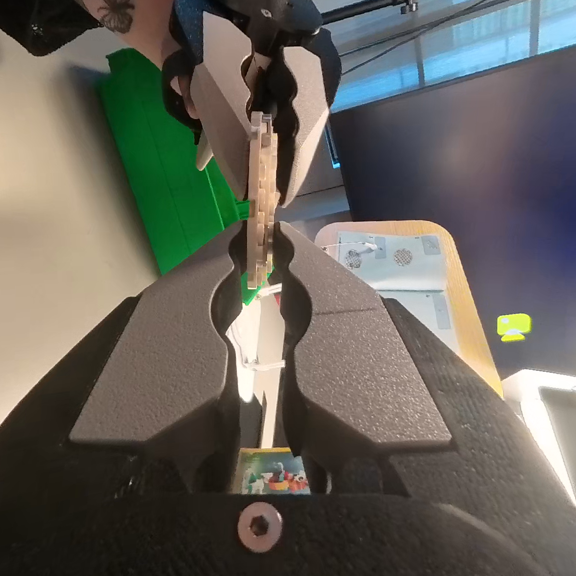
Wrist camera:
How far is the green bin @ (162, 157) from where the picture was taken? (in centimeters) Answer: roughly 39.6 cm
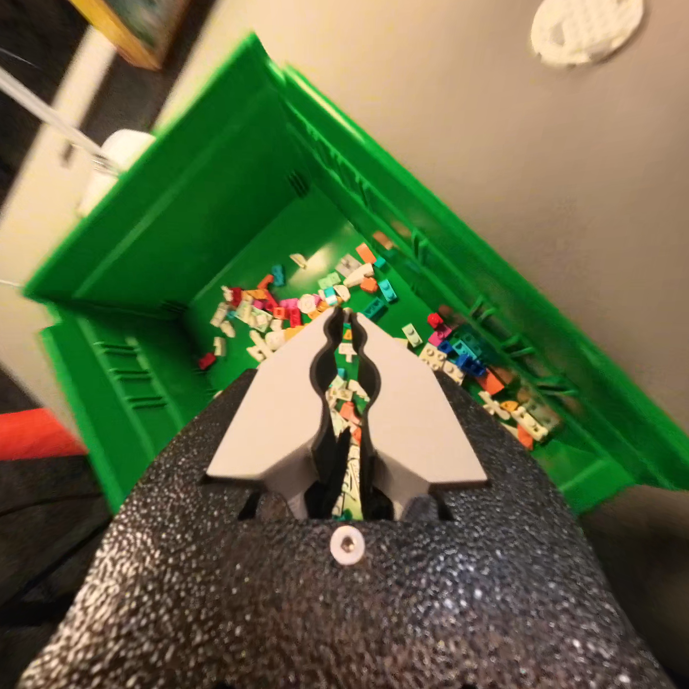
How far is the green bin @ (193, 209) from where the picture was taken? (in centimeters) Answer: roughly 20.2 cm
